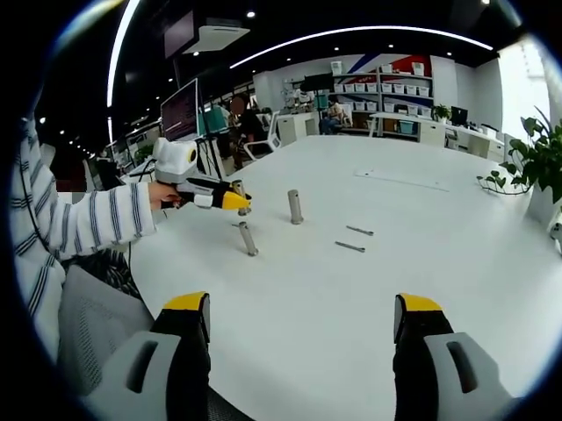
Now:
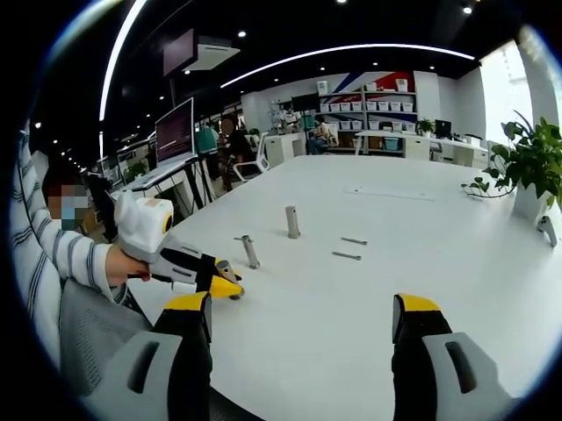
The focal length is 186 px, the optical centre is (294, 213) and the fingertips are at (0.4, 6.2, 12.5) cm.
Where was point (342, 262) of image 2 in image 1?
[345, 253]
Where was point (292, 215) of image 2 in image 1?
[295, 199]
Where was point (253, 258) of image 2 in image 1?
[251, 245]
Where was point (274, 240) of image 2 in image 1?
[275, 226]
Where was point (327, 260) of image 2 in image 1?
[329, 249]
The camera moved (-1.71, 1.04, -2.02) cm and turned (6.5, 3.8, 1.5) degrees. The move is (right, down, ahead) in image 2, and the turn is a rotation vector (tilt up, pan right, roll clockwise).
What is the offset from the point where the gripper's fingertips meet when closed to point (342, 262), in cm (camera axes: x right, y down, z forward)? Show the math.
Same point in image 1: (345, 253)
Lens distortion: too large to triangulate
Depth: about 29.5 cm
Right of the camera: about 8.0 cm
Down from the camera: about 8.1 cm
From the fingertips = (right, down, depth) - fingertips = (8.0, 8.1, 29.5) - (0.4, 6.2, 12.5) = (7.6, 1.9, 17.0) cm
Between the fingers? no
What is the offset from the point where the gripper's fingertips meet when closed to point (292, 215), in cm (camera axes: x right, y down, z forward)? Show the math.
Same point in image 1: (295, 199)
Lens distortion: small
Without the rotation = (295, 199) rotated by (-6.5, -3.8, -1.5) degrees = (283, 220)
Parallax in x = 283 - 292 = -9 px, too small to triangulate
Depth: about 35.6 cm
Right of the camera: about -0.2 cm
Down from the camera: about 0.3 cm
From the fingertips = (right, down, depth) - fingertips = (-0.2, 0.3, 35.6) - (0.4, 6.2, 12.5) = (-0.6, -5.9, 23.1) cm
Between the fingers? no
